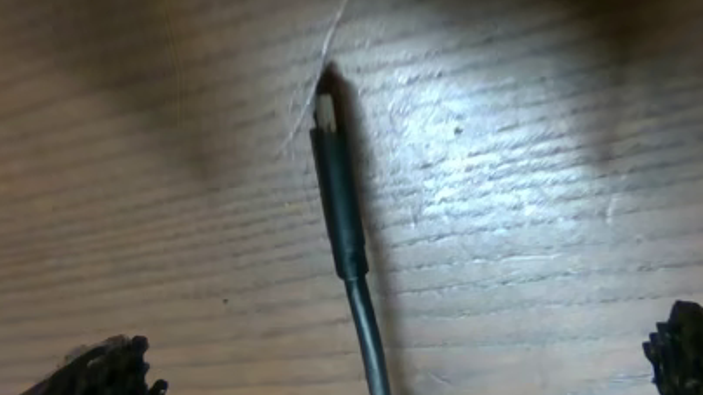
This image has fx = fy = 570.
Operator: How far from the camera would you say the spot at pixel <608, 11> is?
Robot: about 0.09 metres
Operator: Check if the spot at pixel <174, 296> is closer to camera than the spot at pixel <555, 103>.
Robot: no
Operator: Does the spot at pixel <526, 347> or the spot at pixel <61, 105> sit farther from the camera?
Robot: the spot at pixel <526, 347>
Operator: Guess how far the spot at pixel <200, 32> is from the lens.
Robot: about 0.10 metres
